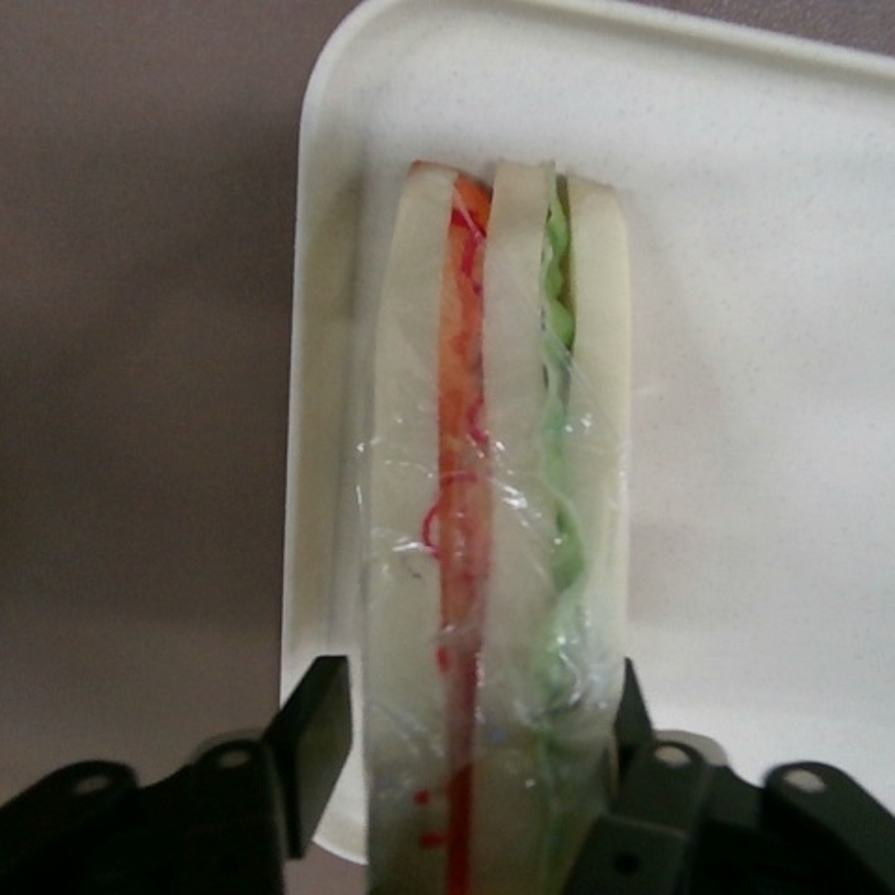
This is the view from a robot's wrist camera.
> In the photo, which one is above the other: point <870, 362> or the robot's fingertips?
point <870, 362>
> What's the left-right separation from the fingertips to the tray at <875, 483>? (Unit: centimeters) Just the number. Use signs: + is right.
10.2
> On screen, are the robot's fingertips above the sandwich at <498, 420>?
no
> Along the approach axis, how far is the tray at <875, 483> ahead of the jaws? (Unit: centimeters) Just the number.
3.1
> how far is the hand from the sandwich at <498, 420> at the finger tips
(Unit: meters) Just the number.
0.070
